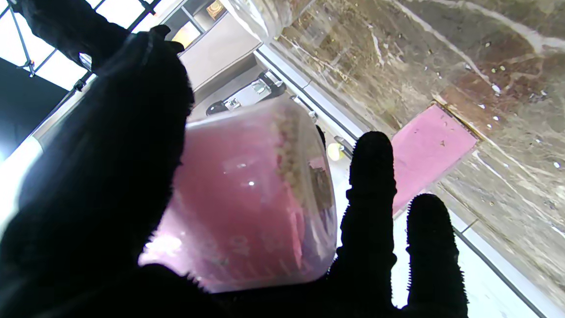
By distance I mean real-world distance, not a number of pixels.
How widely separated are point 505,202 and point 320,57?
0.981 feet

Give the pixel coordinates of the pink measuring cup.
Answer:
(250,198)

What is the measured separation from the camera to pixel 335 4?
0.851 ft

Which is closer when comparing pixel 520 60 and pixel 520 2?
pixel 520 2

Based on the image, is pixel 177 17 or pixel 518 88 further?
pixel 177 17

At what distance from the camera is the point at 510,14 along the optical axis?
0.428 feet

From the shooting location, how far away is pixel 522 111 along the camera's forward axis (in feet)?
0.554

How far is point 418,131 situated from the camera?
0.237 m

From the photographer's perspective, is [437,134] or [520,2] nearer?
[520,2]

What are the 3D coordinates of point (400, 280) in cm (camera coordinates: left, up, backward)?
(-20.4, -21.1, -46.0)

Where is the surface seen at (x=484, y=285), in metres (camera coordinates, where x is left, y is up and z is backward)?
(-0.329, -0.207, -0.432)

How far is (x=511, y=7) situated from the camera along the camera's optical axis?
0.127 m

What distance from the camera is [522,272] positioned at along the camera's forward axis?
0.413m

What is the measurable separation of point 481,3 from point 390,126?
0.276 metres

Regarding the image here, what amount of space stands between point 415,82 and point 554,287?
13.74 inches

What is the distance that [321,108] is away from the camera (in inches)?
26.14

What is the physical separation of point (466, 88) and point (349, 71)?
0.597 feet

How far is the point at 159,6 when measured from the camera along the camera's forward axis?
36.85 inches
